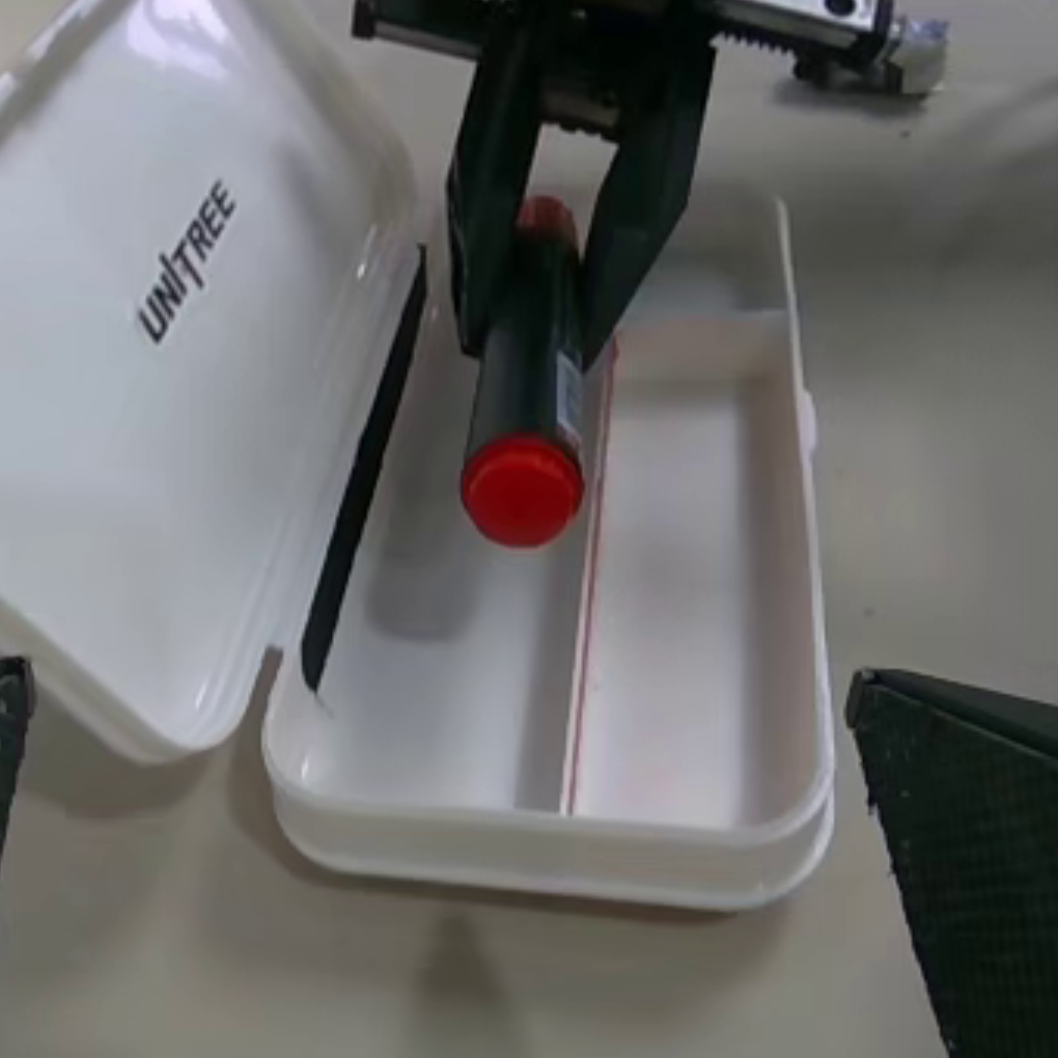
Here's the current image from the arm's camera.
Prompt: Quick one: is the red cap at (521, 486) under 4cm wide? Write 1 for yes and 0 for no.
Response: 1

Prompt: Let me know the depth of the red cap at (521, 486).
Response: 20.4cm

